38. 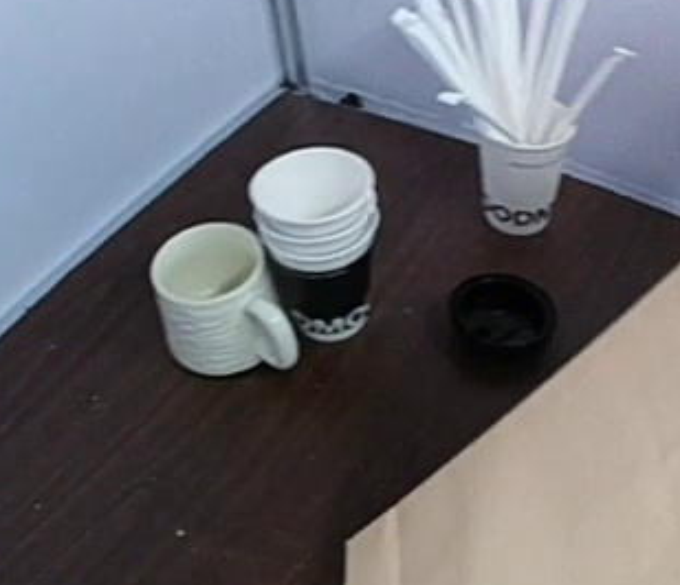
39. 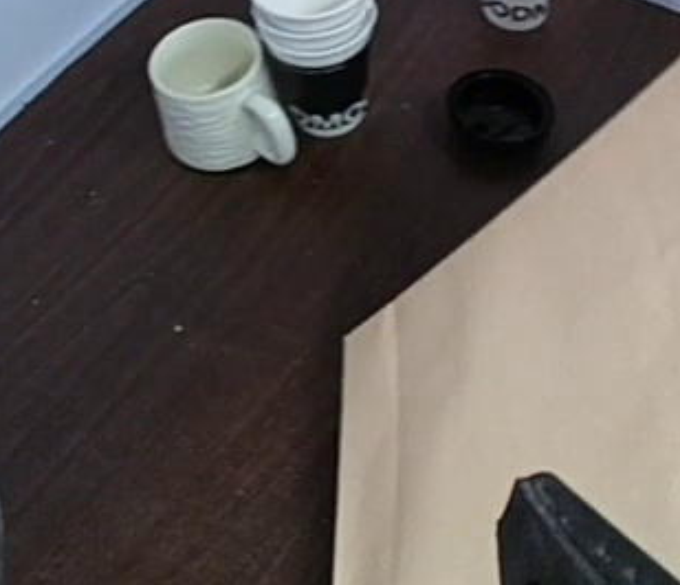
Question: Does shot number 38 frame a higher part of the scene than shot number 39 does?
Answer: Yes

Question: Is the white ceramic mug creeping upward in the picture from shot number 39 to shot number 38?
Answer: No

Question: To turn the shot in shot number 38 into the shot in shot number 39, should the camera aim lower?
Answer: Yes

